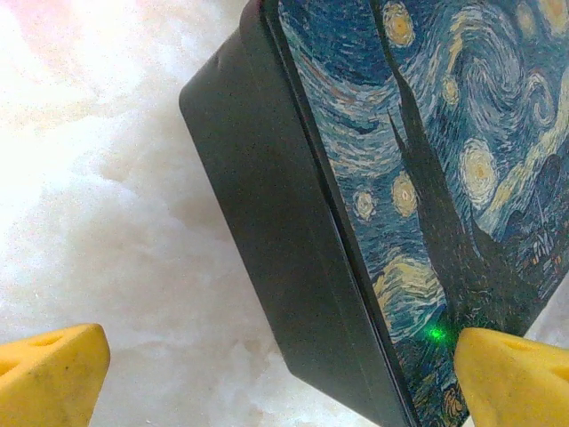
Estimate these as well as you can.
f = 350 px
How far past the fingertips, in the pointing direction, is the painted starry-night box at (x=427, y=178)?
2.3 in

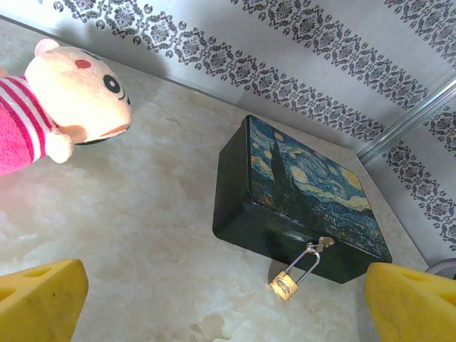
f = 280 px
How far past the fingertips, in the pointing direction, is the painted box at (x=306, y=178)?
11.2 in

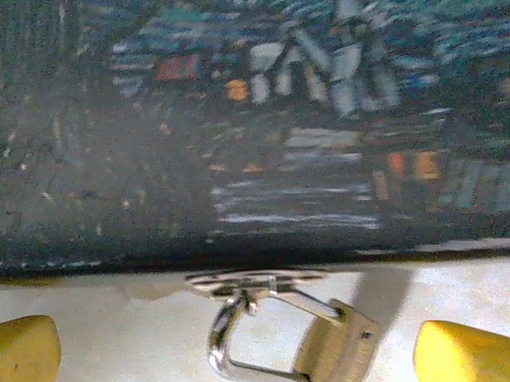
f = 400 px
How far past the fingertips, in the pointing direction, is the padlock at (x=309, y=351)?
0.6 in

